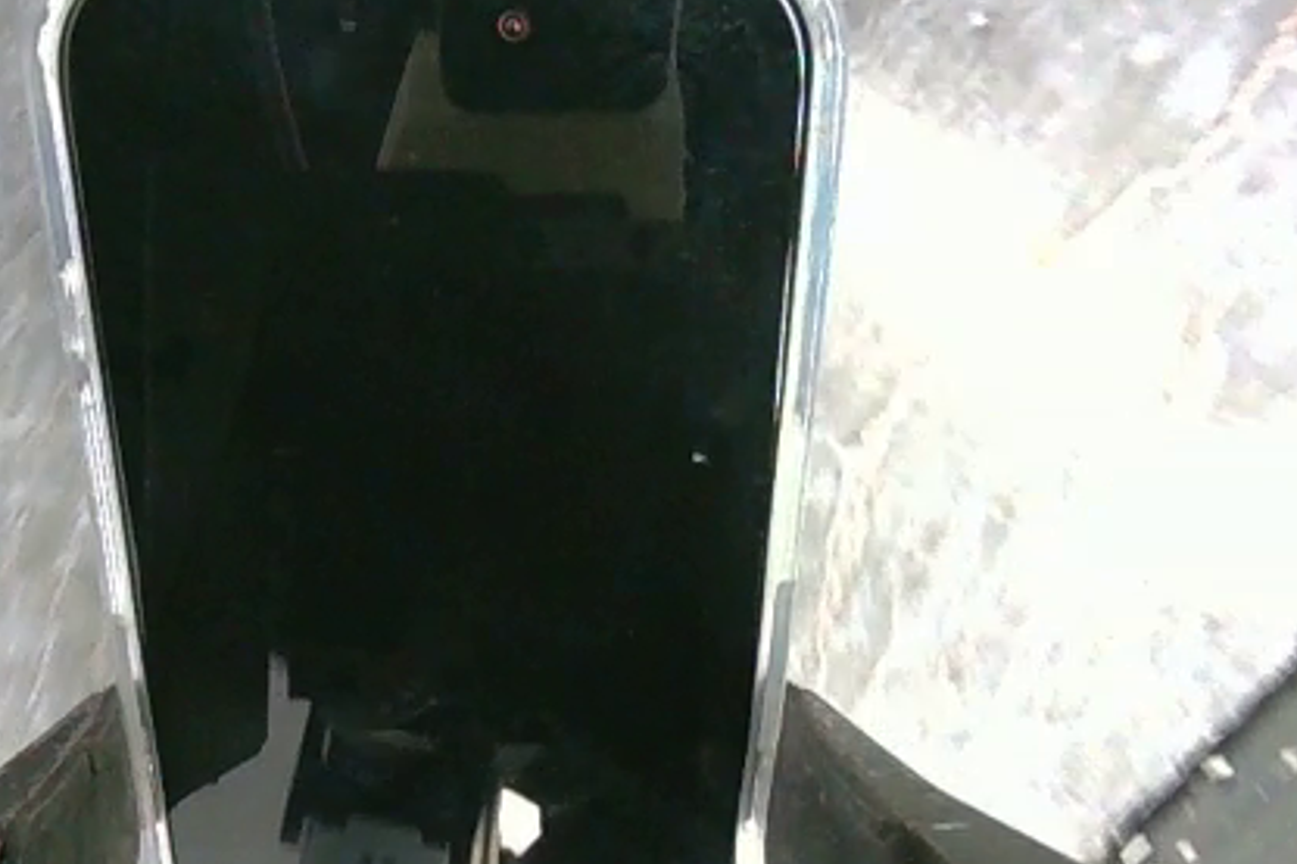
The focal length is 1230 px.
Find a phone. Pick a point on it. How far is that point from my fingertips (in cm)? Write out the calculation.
Where the fingertips would meet: pixel (469, 725), depth ≈ 14.9 cm
Phone: pixel (441, 201), depth ≈ 11.4 cm
Forward = object depth - fingertip depth = 11.4 - 14.9 = -3.5 cm
Right of the fingertips ≈ -0.2 cm
Down from the fingertips ≈ -5.3 cm
Straight-line distance = sqrt(forward^2 + right^2 + down^2) = sqrt((-3.5)^2 + (-0.2)^2 + (-5.3)^2) = 6.4 cm
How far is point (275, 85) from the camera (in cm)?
11.0
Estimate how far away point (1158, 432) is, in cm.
16.5
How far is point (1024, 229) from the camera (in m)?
0.155
